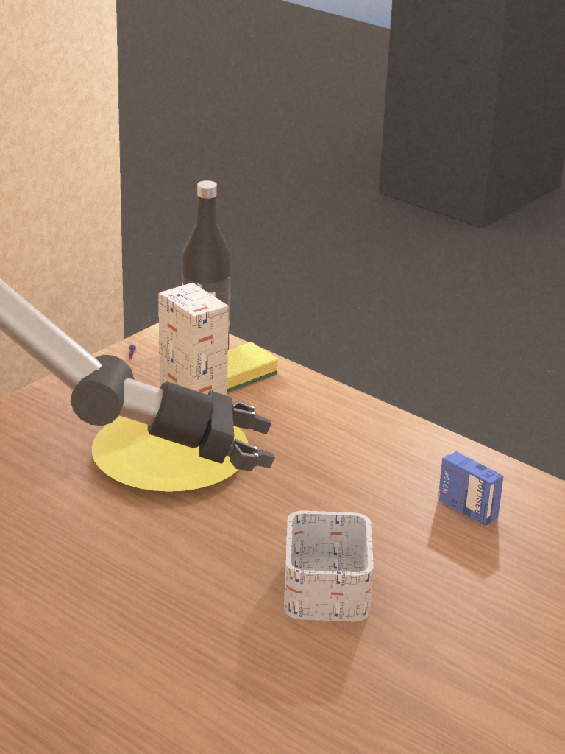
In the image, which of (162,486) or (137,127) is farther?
(137,127)

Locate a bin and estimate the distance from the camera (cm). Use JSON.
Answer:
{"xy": [329, 552], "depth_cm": 193.8}

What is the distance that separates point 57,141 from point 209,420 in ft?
2.554

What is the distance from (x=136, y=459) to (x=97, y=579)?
281 mm

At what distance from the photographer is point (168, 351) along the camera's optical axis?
7.433 ft

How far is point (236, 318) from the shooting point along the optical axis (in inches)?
178.54

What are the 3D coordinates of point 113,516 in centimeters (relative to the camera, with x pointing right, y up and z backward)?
(-23.1, -19.1, -201.2)

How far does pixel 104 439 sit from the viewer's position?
215.7 centimetres

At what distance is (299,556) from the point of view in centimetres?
194.2

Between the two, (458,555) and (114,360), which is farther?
(458,555)

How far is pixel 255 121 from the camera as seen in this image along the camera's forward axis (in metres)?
6.061

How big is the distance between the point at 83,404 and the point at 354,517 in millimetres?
387

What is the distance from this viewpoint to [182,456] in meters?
2.142

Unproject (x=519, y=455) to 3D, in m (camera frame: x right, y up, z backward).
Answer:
(0.629, -0.208, -3.906)

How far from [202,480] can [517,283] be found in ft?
9.556

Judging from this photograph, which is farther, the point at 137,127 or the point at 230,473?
the point at 137,127

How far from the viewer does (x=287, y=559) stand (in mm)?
1821

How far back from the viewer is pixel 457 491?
2038mm
